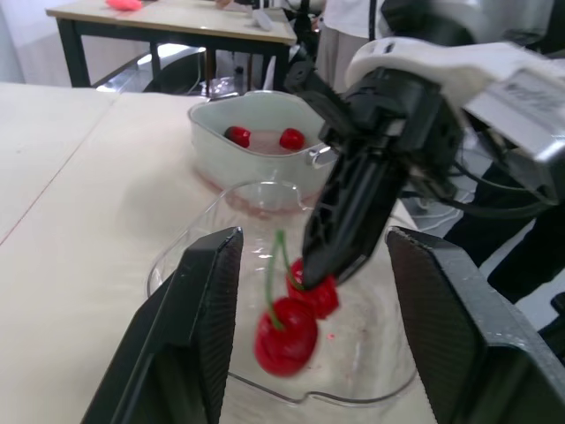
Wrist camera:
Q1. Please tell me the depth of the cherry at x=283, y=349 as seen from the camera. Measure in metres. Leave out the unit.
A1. 0.142

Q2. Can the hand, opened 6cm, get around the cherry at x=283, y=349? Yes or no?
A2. yes

